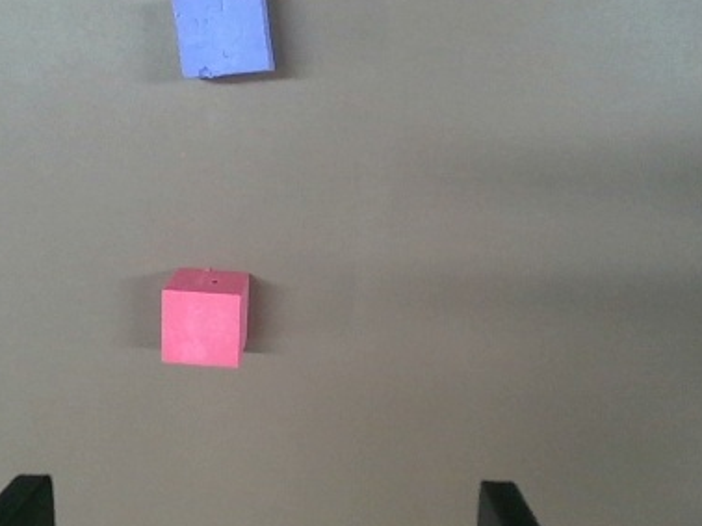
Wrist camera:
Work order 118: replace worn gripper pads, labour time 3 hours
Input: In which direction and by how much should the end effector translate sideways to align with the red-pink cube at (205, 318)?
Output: 2.8 inches to the left.
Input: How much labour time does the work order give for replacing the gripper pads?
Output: 3 hours
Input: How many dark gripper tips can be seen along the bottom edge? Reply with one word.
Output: Two
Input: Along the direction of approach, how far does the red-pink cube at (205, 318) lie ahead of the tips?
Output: 14.9 inches.
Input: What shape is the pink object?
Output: The pink object is shaped like a cube.
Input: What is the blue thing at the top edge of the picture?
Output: It looks like a painted block, partly cut off by the edge of the photo.
